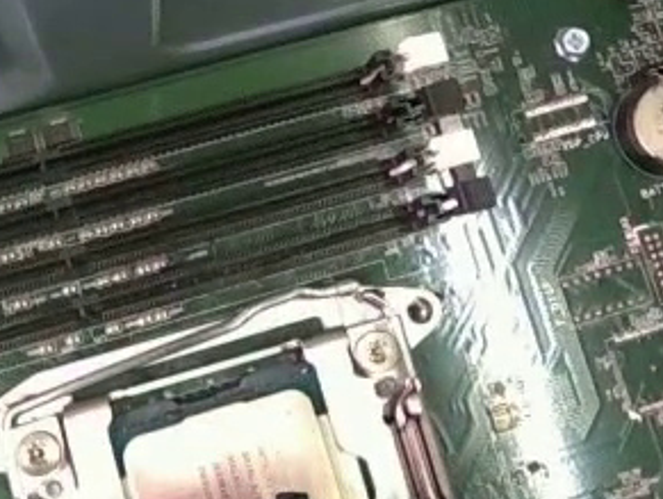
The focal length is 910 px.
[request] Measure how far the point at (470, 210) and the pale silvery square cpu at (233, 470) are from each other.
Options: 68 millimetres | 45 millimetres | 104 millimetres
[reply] 68 millimetres
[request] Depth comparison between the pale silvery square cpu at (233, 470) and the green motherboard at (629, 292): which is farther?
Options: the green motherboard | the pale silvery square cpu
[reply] the green motherboard
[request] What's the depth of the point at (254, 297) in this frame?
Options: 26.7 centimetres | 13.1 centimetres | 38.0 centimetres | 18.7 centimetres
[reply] 18.7 centimetres
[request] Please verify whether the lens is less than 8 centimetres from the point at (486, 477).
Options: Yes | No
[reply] No
